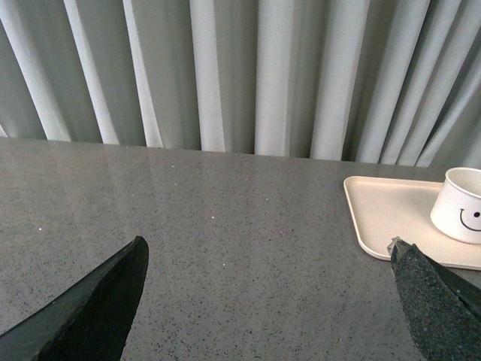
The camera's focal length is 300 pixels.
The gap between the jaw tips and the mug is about 43.4 centimeters.
